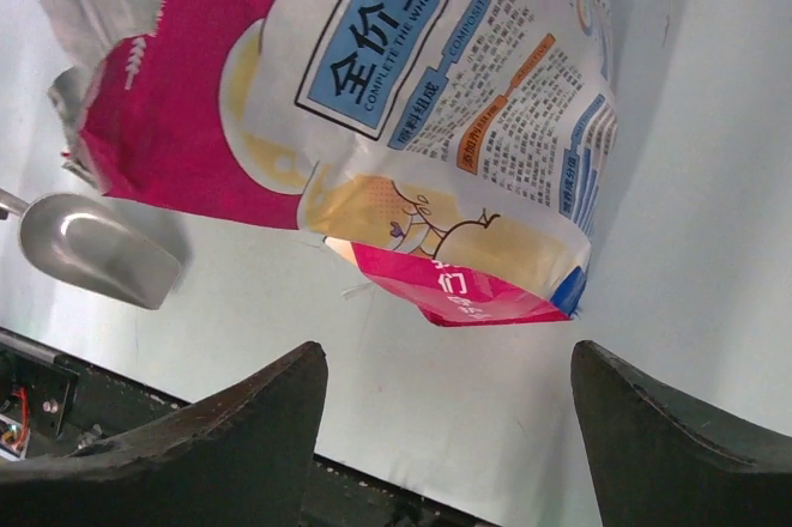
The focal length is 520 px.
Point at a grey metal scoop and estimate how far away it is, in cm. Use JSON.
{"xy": [83, 246], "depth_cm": 50.2}
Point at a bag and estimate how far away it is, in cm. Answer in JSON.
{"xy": [390, 125], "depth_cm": 18.3}
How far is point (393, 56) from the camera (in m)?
0.17
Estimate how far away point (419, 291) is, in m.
0.31
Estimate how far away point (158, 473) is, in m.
0.07
